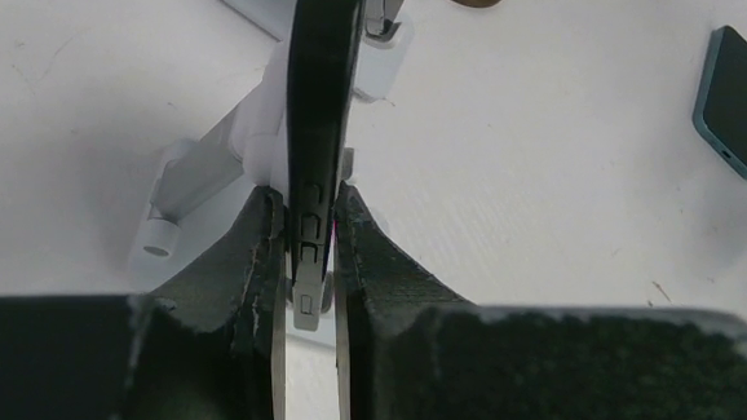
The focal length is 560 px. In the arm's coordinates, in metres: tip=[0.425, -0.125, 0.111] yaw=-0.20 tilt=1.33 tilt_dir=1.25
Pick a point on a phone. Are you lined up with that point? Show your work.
Phone: pixel (733, 114)
Going straight down, the gripper lands at: (219, 263)
Gap right in the image ≈ 0.403 m
Gap up in the image ≈ 0.151 m
Image right, in the arm's axes = (cos(yaw), sin(yaw)) = (cos(-0.20), sin(-0.20)) = (0.980, -0.199)
Image up, in the arm's axes = (-sin(yaw), cos(yaw)) = (0.199, 0.980)
Move = gap right × image right + gap up × image up = 0.403 × (0.980, -0.199) + 0.151 × (0.199, 0.980) = (0.425, 0.068) m
Goal = tip + move = (0.425, -0.125) + (0.425, 0.068) = (0.850, -0.057) m
Length of the move = √(0.425² + 0.068²) = 0.430 m
Lined up (within 0.02 m)? 0.430 ≥ 0.02, so no
